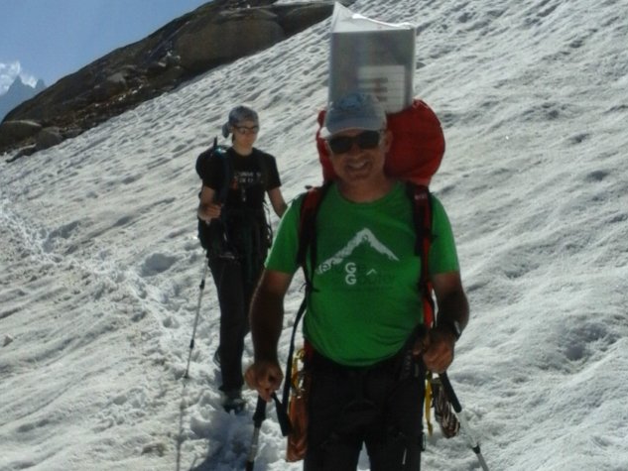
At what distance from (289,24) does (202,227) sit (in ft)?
72.8

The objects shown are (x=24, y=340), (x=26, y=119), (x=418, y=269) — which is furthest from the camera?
(x=26, y=119)

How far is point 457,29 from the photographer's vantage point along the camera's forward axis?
60.6 ft

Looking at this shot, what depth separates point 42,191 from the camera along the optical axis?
19.8 meters

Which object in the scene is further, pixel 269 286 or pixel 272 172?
pixel 272 172

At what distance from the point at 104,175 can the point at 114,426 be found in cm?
1252

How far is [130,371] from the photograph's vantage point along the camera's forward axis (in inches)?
328

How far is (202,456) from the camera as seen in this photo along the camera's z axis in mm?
6302

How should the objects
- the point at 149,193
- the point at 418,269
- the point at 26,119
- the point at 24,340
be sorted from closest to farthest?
the point at 418,269, the point at 24,340, the point at 149,193, the point at 26,119

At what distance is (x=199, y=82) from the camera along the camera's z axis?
24.9 m

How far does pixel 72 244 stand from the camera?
14.6 m

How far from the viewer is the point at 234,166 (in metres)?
6.77

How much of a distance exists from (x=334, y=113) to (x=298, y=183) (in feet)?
30.9

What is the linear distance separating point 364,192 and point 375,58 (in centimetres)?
99

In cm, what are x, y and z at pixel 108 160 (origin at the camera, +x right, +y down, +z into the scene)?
(-442, -162, 2054)

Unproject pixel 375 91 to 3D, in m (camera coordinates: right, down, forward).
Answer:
(0.29, -0.68, 4.47)

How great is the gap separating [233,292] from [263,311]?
9.23 feet

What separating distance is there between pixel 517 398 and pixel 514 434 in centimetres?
41

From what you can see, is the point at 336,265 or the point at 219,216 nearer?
the point at 336,265

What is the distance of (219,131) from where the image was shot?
776 inches

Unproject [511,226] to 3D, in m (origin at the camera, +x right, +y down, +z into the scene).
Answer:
(1.91, -0.09, 9.22)

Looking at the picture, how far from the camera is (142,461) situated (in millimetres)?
6471
